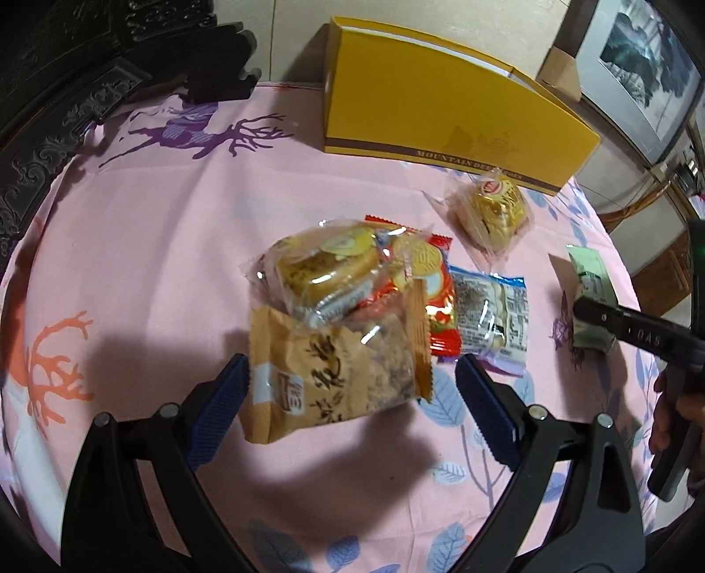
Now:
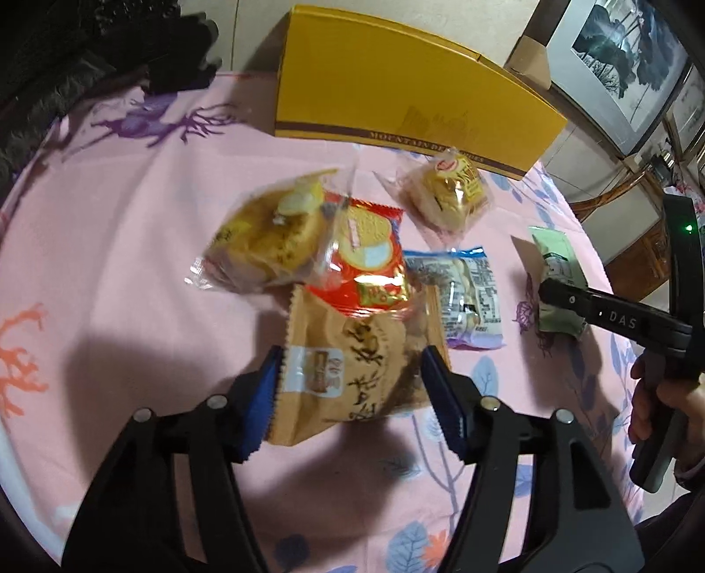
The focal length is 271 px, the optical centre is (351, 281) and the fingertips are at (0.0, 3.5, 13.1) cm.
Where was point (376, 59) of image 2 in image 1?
[425, 79]
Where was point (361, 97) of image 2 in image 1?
[410, 116]
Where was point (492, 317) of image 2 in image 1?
[518, 344]
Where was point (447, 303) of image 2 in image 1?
[478, 319]
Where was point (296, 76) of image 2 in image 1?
[346, 95]
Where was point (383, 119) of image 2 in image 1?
[429, 138]
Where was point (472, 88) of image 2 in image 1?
[513, 109]
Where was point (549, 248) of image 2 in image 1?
[584, 267]
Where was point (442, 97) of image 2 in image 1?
[486, 117]
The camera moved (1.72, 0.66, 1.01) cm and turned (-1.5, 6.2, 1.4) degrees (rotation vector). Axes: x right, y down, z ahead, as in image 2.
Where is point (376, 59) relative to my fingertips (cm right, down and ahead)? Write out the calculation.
In image 1: (425, 79)
Lens distortion: too large to triangulate
Estimated depth ~ 15.9 cm
Right of the camera ~ 1.9 cm
Down from the camera ~ -17.4 cm
From the fingertips = (right, down, depth) - fingertips = (1.9, -17.4, 15.9) - (0.0, 3.5, 13.1) = (1.9, -20.9, 2.8) cm
If I closed now, would that point be between the fingertips? no
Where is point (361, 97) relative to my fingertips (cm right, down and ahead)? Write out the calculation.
In image 1: (410, 116)
Lens distortion: too large to triangulate
Estimated depth ~ 19.2 cm
Right of the camera ~ 0.8 cm
Down from the camera ~ -15.6 cm
From the fingertips = (right, down, depth) - fingertips = (0.8, -15.6, 19.2) - (0.0, 3.5, 13.1) = (0.8, -19.1, 6.1) cm
If I closed now, would that point be between the fingertips? no
